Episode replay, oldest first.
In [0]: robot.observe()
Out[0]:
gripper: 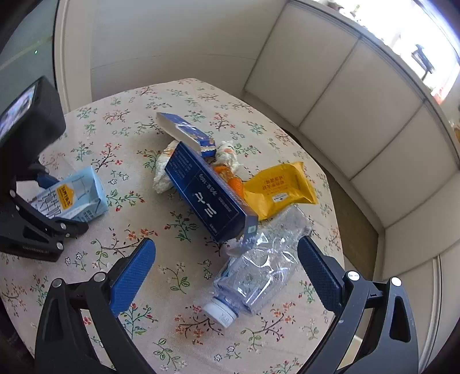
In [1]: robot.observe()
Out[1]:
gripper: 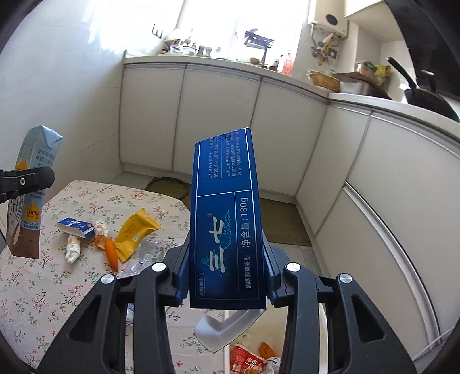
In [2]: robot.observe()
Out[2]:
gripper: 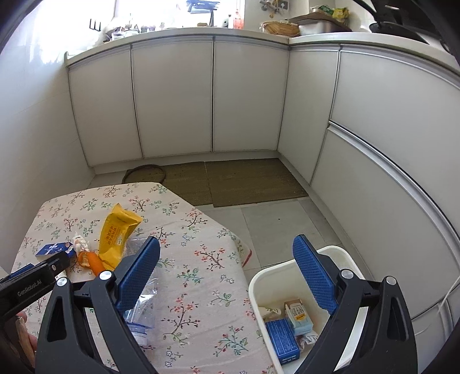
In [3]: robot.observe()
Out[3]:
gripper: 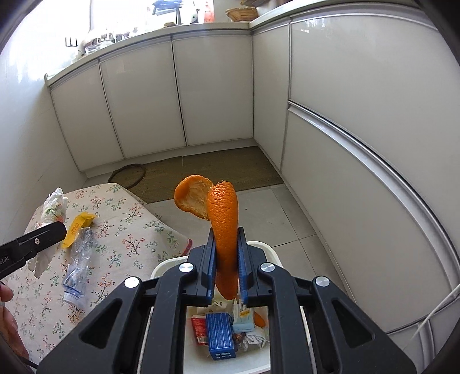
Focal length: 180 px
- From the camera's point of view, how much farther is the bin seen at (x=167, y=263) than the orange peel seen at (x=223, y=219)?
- 17.6 cm
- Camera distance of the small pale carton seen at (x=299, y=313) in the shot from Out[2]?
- 35.9 cm
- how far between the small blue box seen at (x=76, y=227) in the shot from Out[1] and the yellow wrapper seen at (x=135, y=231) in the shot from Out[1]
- 15.5 cm
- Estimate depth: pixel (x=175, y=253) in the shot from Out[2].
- 29.5 cm
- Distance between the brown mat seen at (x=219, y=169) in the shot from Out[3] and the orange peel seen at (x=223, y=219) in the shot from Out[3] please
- 84.9 cm
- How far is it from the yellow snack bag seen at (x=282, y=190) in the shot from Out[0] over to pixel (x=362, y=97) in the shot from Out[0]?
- 73.0 cm
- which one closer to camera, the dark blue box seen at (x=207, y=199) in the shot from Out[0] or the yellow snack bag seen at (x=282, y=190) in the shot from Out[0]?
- the dark blue box
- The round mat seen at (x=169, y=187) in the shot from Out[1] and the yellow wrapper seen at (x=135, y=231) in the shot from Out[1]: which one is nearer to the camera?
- the yellow wrapper
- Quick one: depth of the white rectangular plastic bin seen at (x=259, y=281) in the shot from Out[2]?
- 26.4 cm
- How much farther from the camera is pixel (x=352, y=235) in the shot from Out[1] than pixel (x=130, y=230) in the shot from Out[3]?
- 16.4 cm
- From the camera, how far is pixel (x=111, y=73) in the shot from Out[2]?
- 59.2 cm
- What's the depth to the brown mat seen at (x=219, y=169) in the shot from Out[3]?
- 94.5 cm
